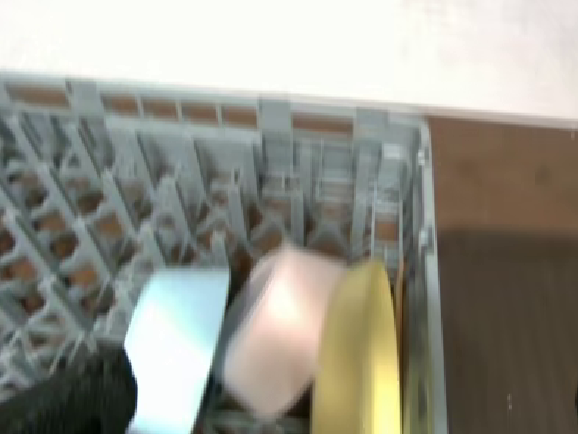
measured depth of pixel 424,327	31.6 centimetres
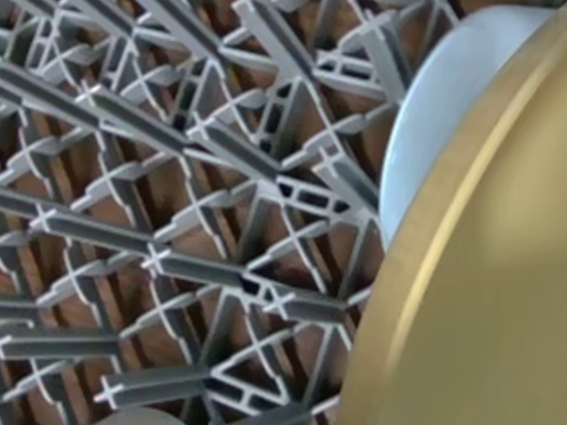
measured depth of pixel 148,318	32.3 centimetres
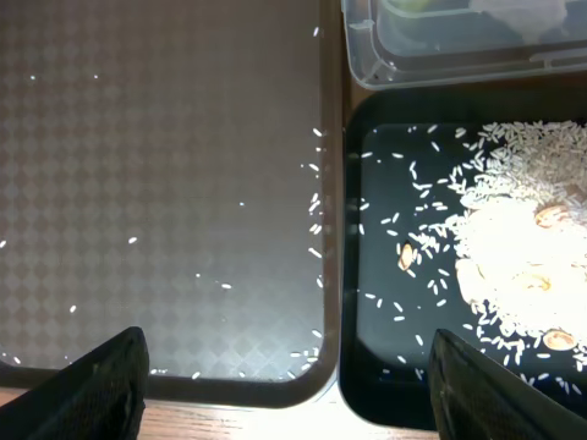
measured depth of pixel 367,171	25.9 centimetres
